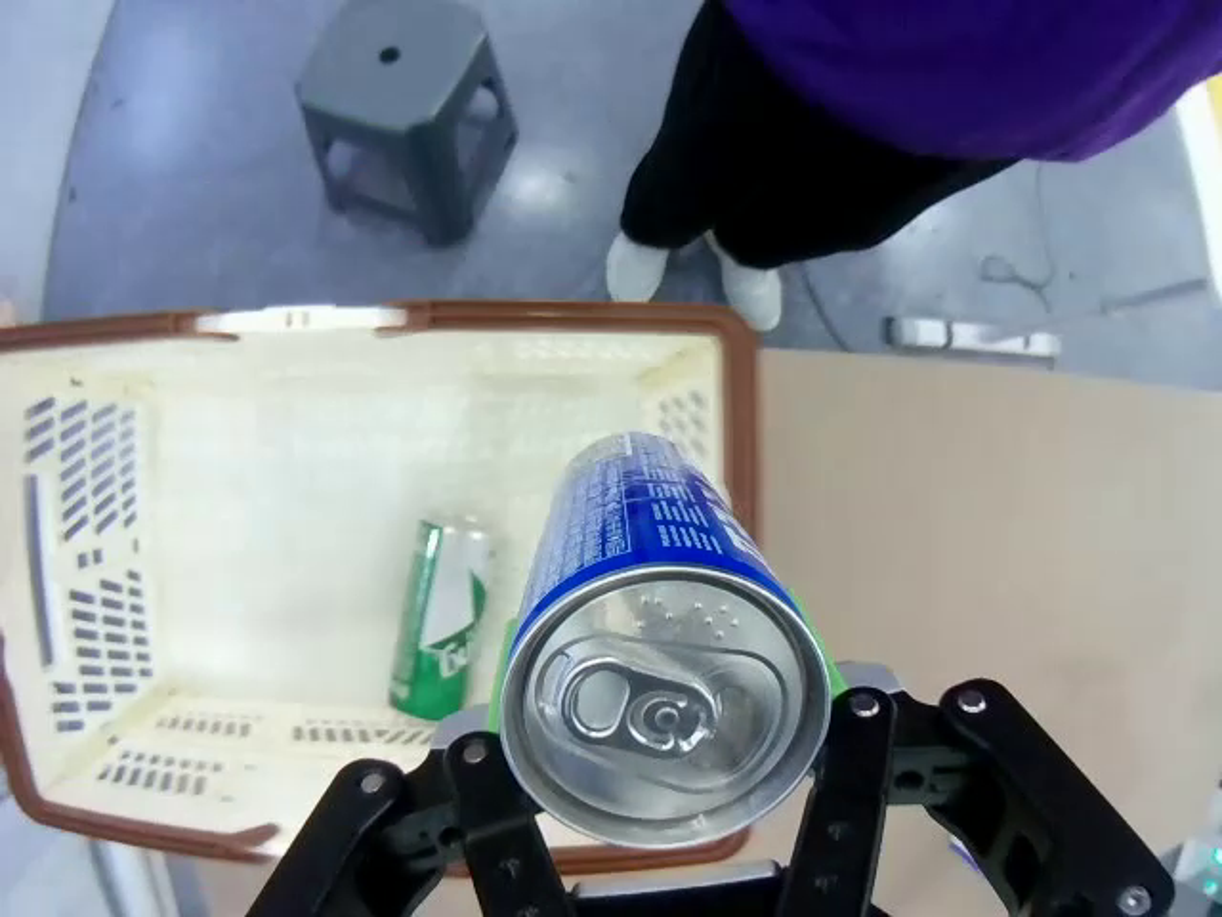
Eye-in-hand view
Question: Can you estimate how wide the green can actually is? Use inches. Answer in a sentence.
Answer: Width-wise, the green can comes in at 1.9 in.

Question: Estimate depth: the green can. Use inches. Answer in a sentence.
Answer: From the viewpoint of this photo, the green can is 16.4 in away.

